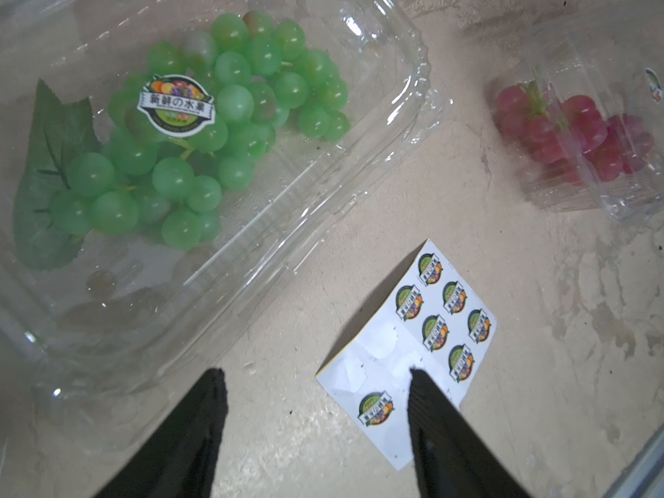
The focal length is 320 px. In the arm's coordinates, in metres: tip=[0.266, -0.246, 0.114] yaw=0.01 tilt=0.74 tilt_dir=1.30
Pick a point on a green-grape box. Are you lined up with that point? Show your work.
Green-grape box: pixel (296, 208)
Going straight down, the gripper lands at: (279, 338)
Gap right in the image: about 0.009 m
Gap up in the image: about 0.074 m
Image right, in the arm's axes = (cos(yaw), sin(yaw)) = (cos(0.01), sin(0.01)) = (1.000, 0.010)
Image up, in the arm's axes = (-sin(yaw), cos(yaw)) = (-0.010, 1.000)
Move = gap right * image right + gap up * image up = 0.009 * (1.000, 0.010) + 0.074 * (-0.010, 1.000) = (0.008, 0.074) m
Target = tip + move = (0.266, -0.246) + (0.008, 0.074) = (0.274, -0.172) m
Length of the move = sqrt(0.008^2 + 0.074^2) = 0.074 m
Lined up (within 0.02 m)? 0.074 >= 0.02, so no
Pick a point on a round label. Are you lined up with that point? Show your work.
Round label: pixel (177, 106)
Going straight down, the gripper lands at: (279, 338)
Gap right in the image: about -0.049 m
Gap up in the image: about 0.085 m
Image right, in the arm's axes = (cos(yaw), sin(yaw)) = (cos(0.01), sin(0.01)) = (1.000, 0.010)
Image up, in the arm's axes = (-sin(yaw), cos(yaw)) = (-0.010, 1.000)
Move = gap right * image right + gap up * image up = -0.049 * (1.000, 0.010) + 0.085 * (-0.010, 1.000) = (-0.050, 0.085) m
Target = tip + move = (0.266, -0.246) + (-0.050, 0.085) = (0.216, -0.161) m
Length of the move = sqrt((-0.050)^2 + 0.085^2) = 0.099 m
Lined up (within 0.02 m)? 0.099 >= 0.02, so no
